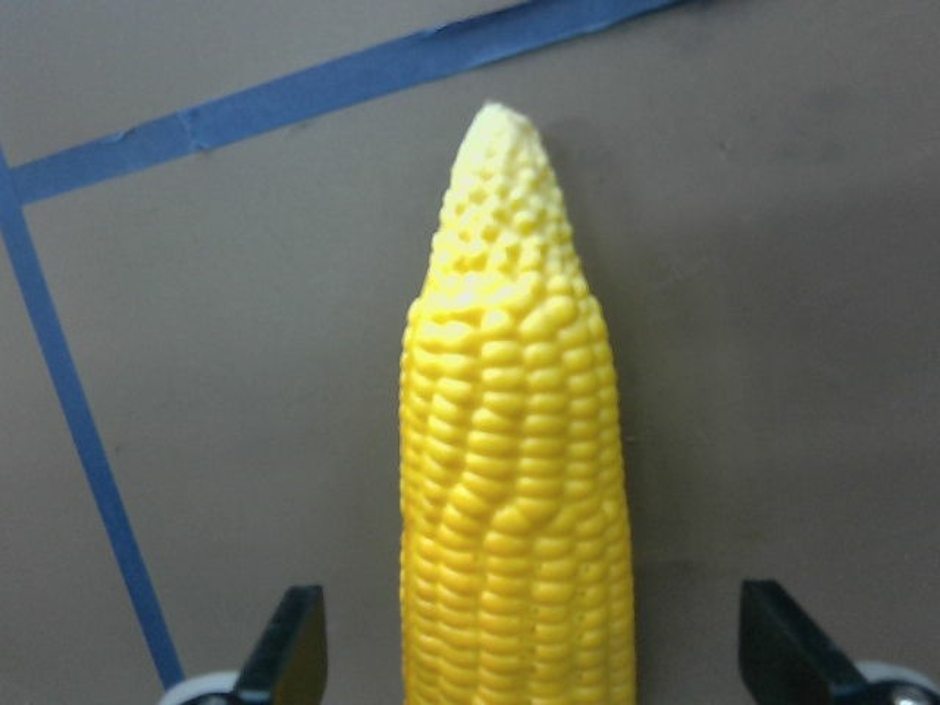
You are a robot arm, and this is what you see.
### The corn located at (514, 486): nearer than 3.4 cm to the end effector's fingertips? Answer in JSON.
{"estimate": false}

